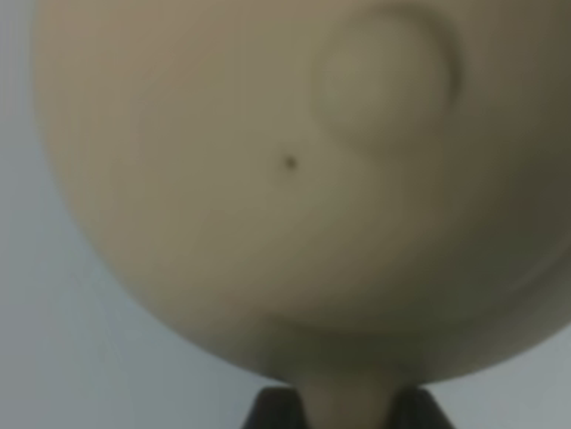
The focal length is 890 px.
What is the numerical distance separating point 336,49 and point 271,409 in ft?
0.15

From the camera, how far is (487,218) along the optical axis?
0.10 m

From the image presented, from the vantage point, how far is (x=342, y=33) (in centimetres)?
9.4

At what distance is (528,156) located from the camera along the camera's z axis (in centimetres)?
9.8

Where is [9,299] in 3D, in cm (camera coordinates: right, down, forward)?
(-8.3, 2.6, 27.8)

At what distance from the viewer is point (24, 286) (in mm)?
278

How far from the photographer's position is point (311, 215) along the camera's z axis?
9.9 cm

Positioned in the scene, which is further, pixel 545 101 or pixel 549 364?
pixel 549 364

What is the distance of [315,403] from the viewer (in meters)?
0.11

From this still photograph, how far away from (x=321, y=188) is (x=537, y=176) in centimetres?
2.4

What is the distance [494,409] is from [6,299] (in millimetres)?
152

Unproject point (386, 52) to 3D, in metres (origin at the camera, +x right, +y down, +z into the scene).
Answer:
(0.011, -0.017, 0.093)

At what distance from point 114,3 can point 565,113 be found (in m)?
0.05

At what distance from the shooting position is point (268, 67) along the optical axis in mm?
96

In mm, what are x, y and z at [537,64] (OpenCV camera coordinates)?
(27, -16, 95)

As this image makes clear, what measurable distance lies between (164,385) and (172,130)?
0.19 meters

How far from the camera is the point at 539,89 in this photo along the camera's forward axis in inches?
3.78

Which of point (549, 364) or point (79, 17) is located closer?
point (79, 17)

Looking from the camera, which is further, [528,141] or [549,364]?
[549,364]

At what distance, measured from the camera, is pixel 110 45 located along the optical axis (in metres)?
0.10
